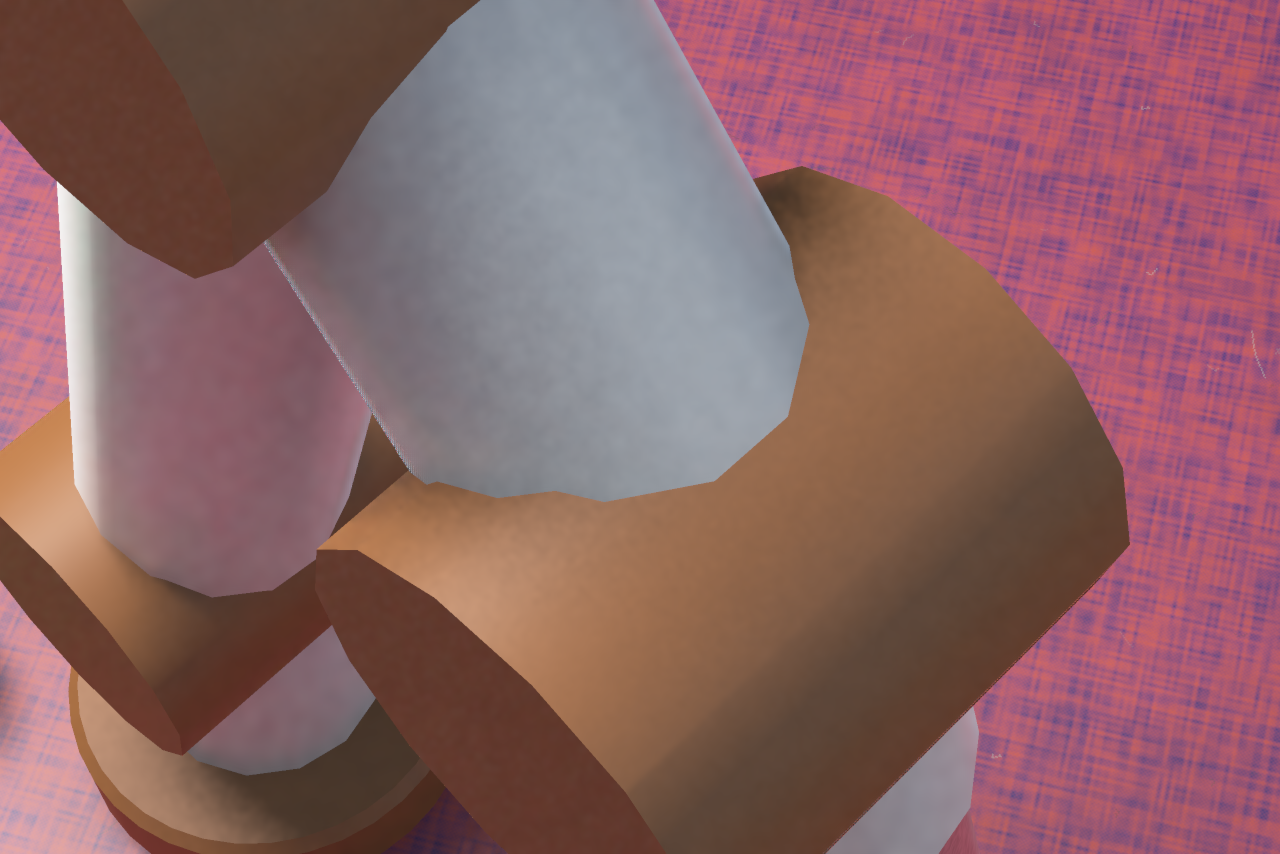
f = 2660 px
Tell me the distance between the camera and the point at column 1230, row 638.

958mm

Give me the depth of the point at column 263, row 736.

879mm

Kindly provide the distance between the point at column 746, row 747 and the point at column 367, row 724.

474mm

